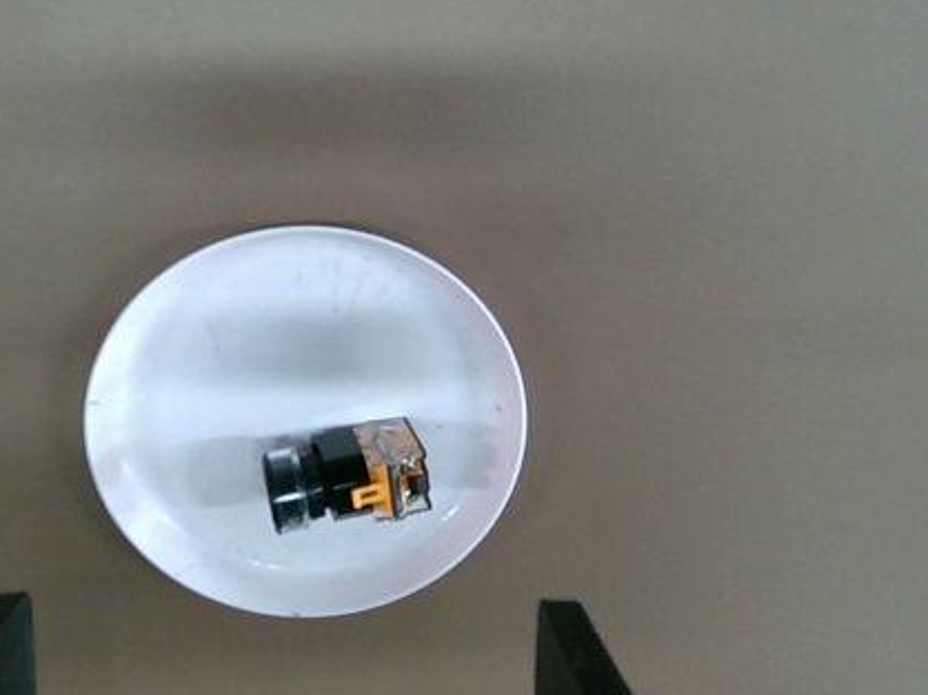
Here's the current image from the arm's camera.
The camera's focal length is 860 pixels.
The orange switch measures 3.9 cm across.
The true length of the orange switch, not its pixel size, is 6.6 cm.
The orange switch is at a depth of 35.2 cm.
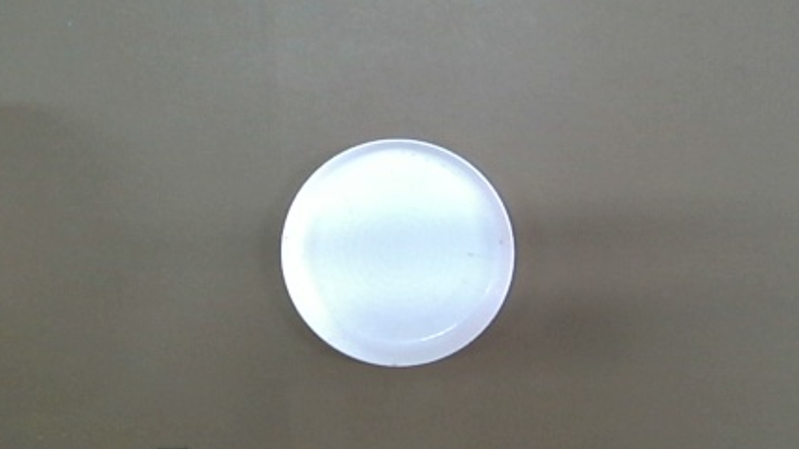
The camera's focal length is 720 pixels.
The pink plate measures 18.7 cm across.
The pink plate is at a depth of 59.0 cm.
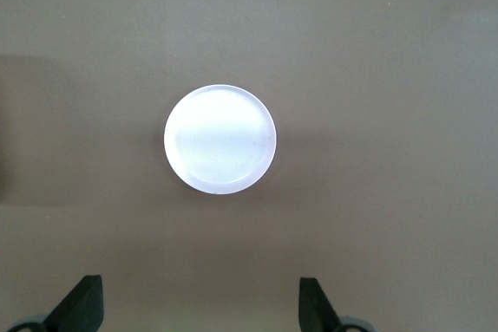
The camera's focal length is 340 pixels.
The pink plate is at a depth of 56.9 cm.
